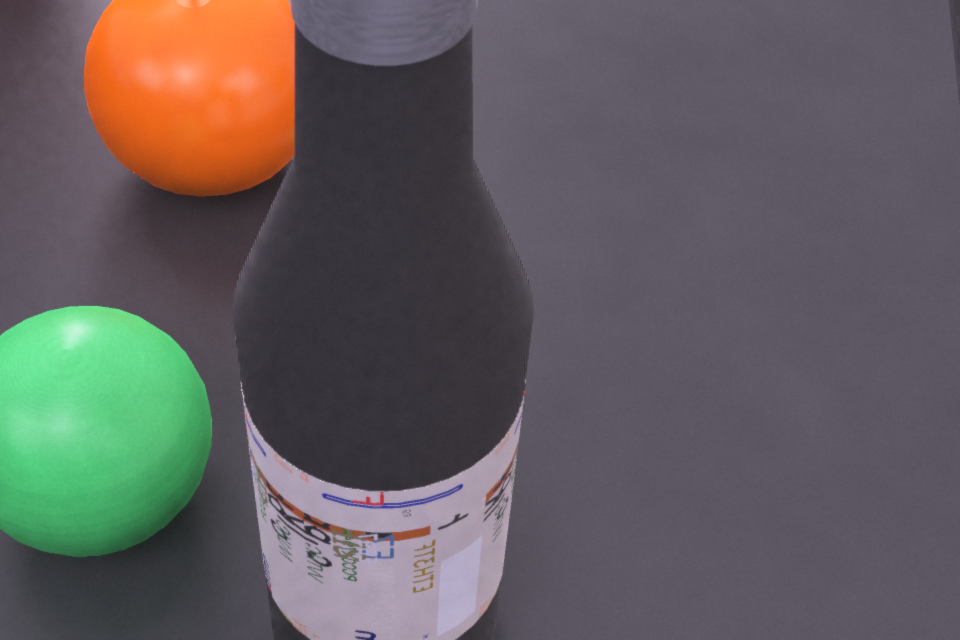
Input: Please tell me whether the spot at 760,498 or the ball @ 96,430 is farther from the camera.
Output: the spot at 760,498
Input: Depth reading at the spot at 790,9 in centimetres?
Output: 58.0 cm
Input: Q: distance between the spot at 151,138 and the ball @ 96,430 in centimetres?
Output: 12.1 cm
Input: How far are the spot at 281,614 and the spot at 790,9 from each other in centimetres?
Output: 33.0 cm
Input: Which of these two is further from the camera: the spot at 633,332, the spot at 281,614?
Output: the spot at 633,332
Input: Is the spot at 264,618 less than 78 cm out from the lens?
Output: yes
